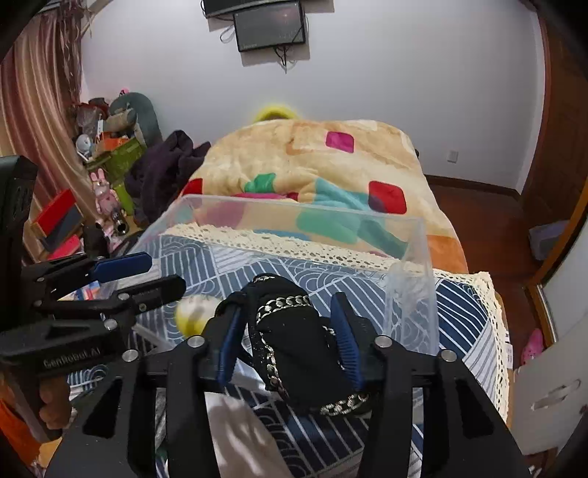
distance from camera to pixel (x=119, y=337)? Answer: 80mm
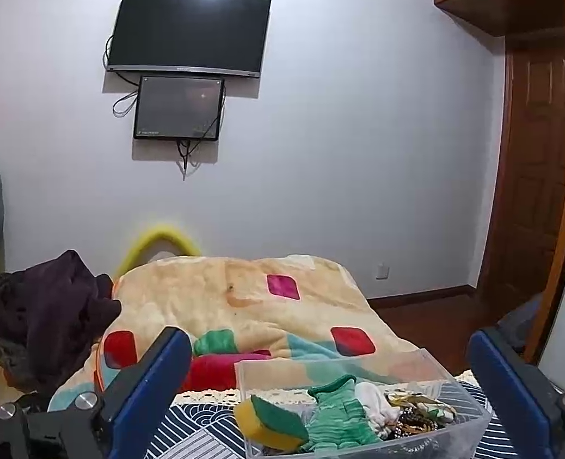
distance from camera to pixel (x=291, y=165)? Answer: 1681mm
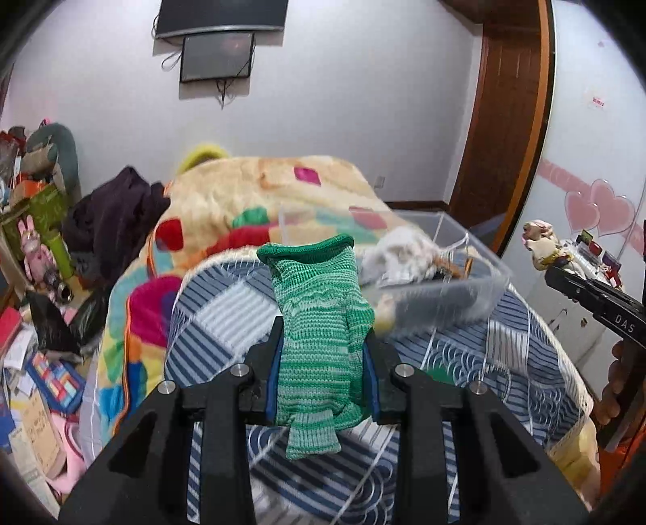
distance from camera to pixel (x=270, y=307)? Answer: 260mm
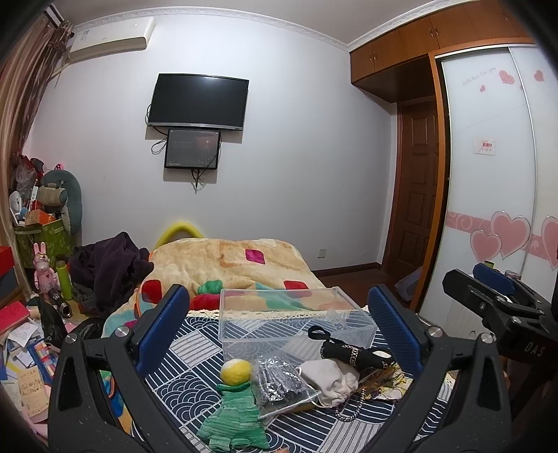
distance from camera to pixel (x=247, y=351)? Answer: 266mm
